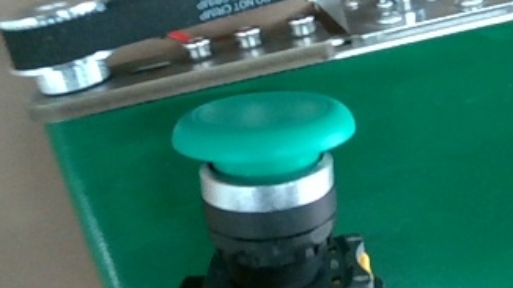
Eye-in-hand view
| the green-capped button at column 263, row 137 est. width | 37 mm |
